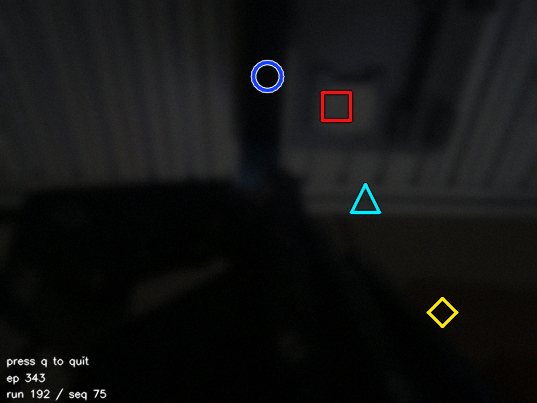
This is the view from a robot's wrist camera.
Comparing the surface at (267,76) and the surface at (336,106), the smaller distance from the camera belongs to the surface at (267,76).
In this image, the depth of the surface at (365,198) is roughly 363 millimeters.
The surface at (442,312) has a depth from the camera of 1210 millimeters.
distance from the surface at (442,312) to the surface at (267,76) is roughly 1330 millimeters
